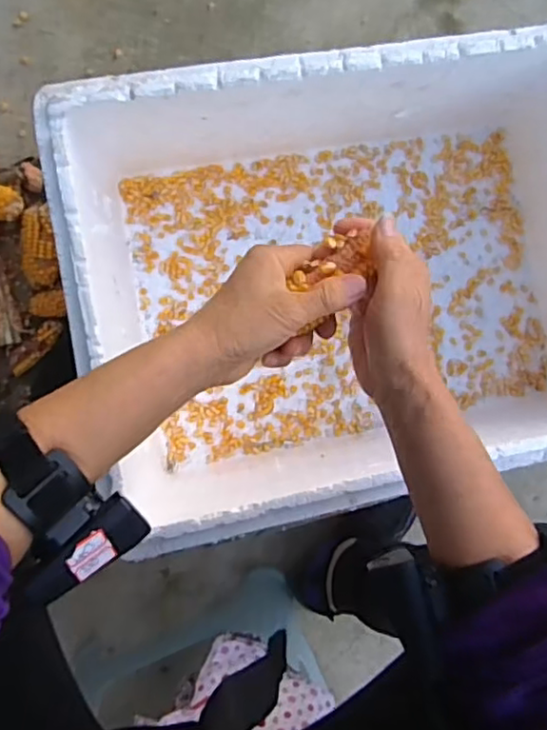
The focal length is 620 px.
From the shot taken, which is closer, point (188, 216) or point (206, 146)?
point (206, 146)

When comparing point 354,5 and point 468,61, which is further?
point 354,5

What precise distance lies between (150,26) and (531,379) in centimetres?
73.4

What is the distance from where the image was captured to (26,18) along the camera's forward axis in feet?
2.752

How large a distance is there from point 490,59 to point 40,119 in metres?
0.450

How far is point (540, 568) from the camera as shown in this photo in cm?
35.0

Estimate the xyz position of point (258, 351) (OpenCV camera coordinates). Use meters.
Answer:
(-0.008, -0.009, 0.377)

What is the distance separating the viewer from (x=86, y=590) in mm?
851

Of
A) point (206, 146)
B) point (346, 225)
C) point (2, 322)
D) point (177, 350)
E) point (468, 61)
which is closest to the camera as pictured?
point (177, 350)

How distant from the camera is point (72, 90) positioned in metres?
0.574

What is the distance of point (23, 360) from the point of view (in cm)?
81.9

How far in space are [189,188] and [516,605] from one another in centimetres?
64.7

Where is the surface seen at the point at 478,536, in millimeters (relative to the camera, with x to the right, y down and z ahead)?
(121, 100, 362)

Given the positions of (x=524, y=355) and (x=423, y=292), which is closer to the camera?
(x=423, y=292)

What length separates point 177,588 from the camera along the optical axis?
87.8 centimetres

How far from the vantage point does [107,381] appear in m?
0.350

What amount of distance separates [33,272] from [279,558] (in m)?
0.499

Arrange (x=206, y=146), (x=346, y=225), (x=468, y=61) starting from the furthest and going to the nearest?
(x=206, y=146)
(x=468, y=61)
(x=346, y=225)

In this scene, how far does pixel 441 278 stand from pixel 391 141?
0.205 meters

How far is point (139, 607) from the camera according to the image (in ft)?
2.866

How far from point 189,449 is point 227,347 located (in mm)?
489

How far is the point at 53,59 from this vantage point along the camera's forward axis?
0.844 metres

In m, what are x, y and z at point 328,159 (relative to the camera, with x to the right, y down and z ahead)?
(0.077, -0.285, 0.826)
